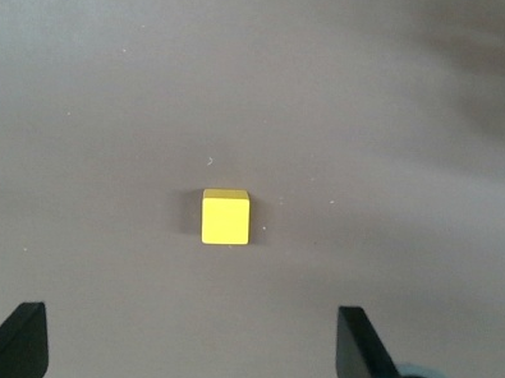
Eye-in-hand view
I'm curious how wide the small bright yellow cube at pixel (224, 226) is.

0.049 m.

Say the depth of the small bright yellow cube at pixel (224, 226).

0.529 m.

